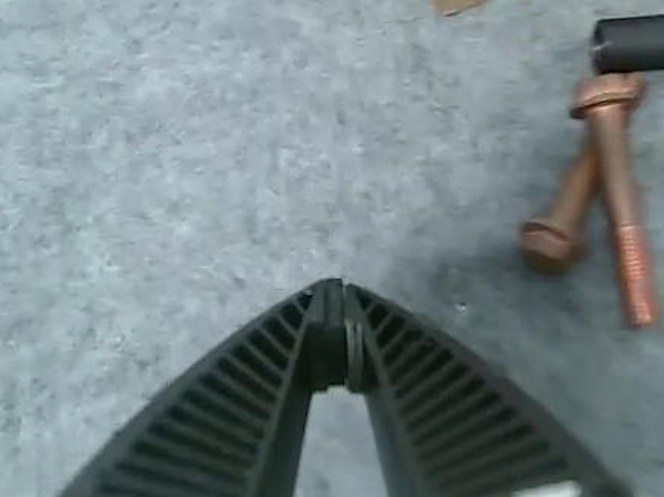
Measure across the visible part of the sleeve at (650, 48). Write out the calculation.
True size ≈ 1.8 cm
Opposite edges: (648, 16), (652, 71)
Size in the image = √((652 − 648)² + (71 − 16)²) = 55 px
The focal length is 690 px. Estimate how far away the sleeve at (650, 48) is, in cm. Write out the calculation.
Distance = focal length × true size / size in the image = 690 × 1.8 / 55 = 22.6 cm
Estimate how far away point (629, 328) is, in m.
0.204
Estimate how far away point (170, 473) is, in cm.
8.3
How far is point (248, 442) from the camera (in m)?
0.090
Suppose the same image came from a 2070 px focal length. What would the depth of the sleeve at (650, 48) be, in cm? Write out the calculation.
Distance = focal length × true size / size in the image = 2070 × 1.8 / 55 = 67.7 cm
